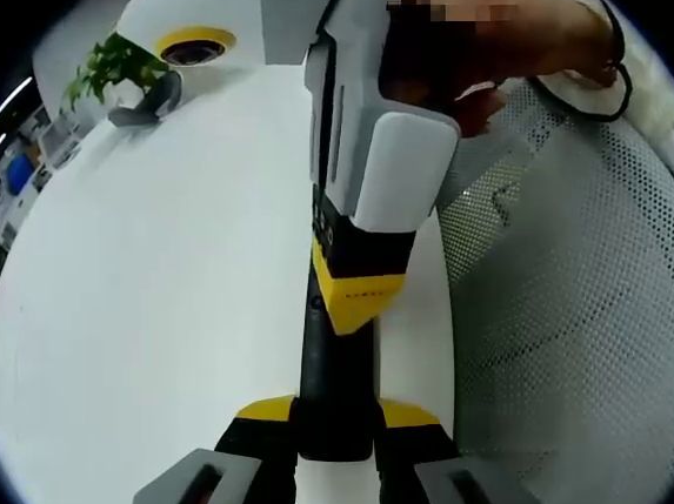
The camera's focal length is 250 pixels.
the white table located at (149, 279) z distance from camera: 15.9 cm
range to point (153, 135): 30.7 cm
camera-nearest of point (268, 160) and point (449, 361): point (449, 361)
